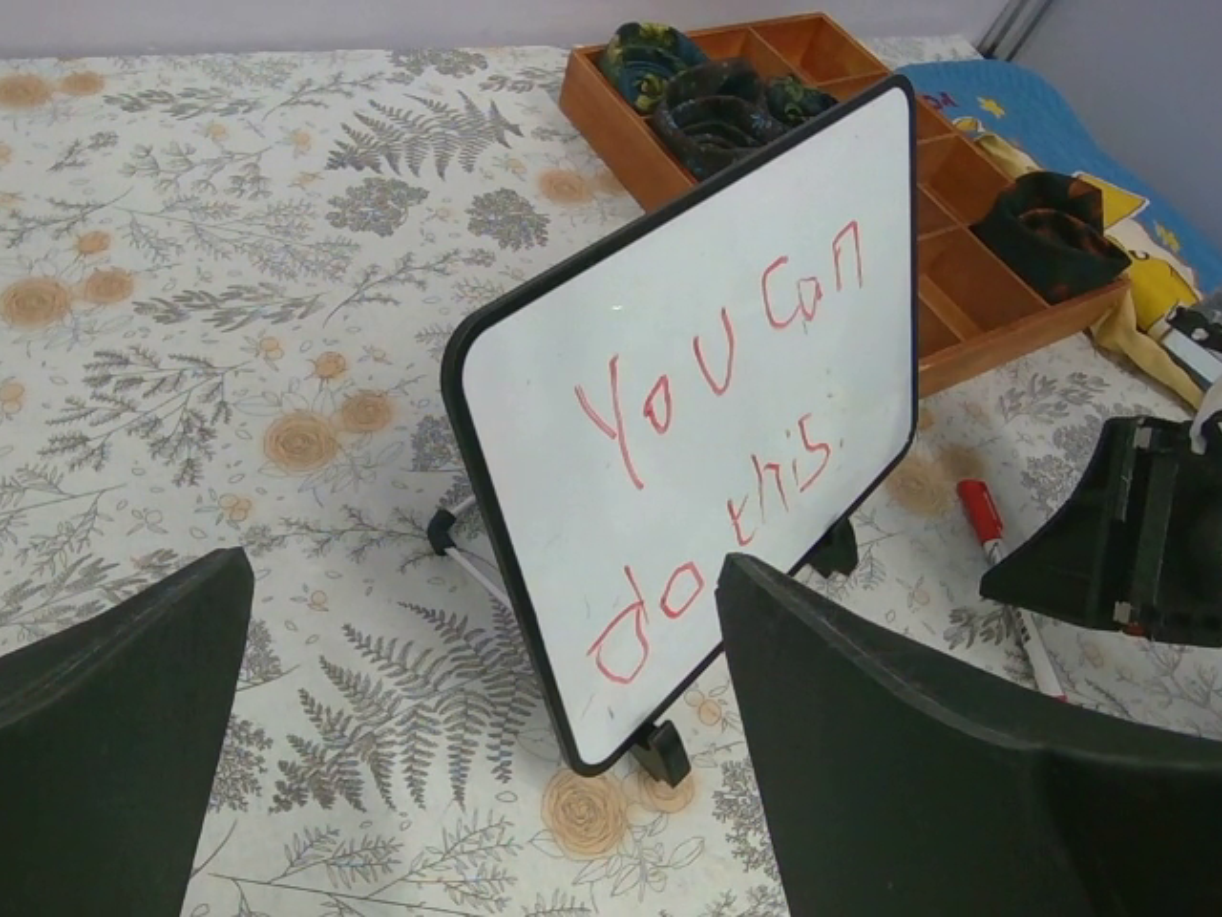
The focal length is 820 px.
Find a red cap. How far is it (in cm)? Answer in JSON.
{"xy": [970, 488], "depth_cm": 49.1}
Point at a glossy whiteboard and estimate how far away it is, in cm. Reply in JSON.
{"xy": [678, 383], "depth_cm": 31.8}
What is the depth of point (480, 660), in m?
0.396
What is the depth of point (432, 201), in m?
0.566
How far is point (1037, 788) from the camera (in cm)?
6.2
